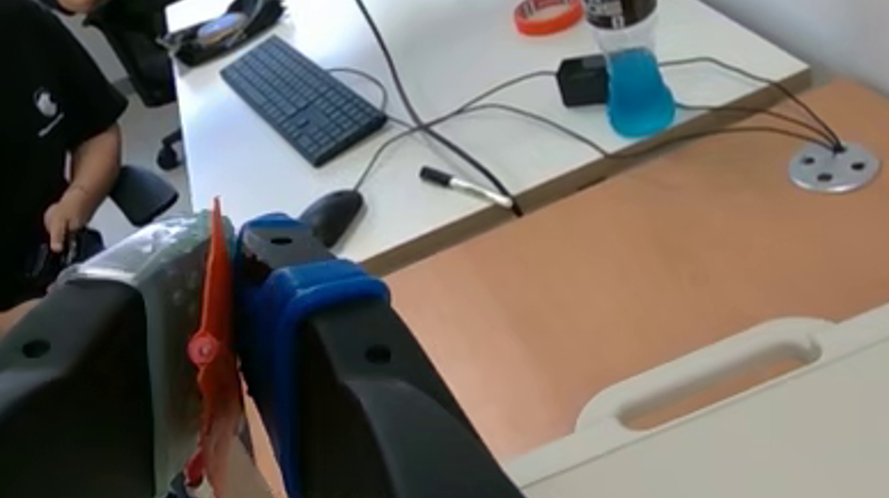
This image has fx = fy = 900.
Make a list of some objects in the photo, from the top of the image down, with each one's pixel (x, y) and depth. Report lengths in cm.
1. black power adapter: [582, 81], 101.0 cm
2. black keyboard: [304, 104], 125.9 cm
3. black computer mouse: [331, 214], 102.0 cm

